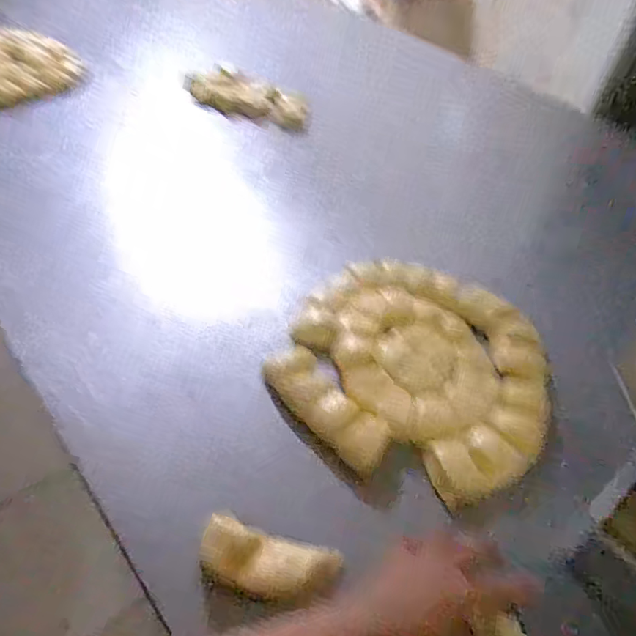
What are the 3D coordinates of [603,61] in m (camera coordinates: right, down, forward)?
(1.245, -1.120, 2.243)

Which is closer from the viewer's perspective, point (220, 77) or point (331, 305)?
point (331, 305)

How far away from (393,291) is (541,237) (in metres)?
1.42

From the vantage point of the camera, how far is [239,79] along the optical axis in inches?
42.61

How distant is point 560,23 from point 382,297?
2.37 meters

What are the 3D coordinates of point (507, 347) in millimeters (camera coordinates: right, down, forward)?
(221, 35, 599)

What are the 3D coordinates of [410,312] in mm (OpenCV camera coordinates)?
(108, -6, 602)

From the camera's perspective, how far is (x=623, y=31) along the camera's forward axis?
2149 millimetres

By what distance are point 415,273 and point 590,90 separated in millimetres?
2217

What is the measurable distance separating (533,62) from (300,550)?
106.81 inches

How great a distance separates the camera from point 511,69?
8.310ft

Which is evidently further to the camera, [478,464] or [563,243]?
[563,243]

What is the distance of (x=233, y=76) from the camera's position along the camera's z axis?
3.497ft

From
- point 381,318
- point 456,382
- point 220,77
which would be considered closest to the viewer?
point 456,382

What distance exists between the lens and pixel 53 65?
1011mm

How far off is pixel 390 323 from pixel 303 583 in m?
0.29

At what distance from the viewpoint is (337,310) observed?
0.61 metres

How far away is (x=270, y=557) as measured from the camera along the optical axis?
401mm

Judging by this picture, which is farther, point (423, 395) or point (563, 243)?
point (563, 243)

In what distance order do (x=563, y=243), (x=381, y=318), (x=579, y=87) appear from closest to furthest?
(x=381, y=318) → (x=563, y=243) → (x=579, y=87)

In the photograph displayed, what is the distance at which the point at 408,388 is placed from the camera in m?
0.53

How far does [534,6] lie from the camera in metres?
2.38

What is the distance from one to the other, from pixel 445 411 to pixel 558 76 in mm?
2474
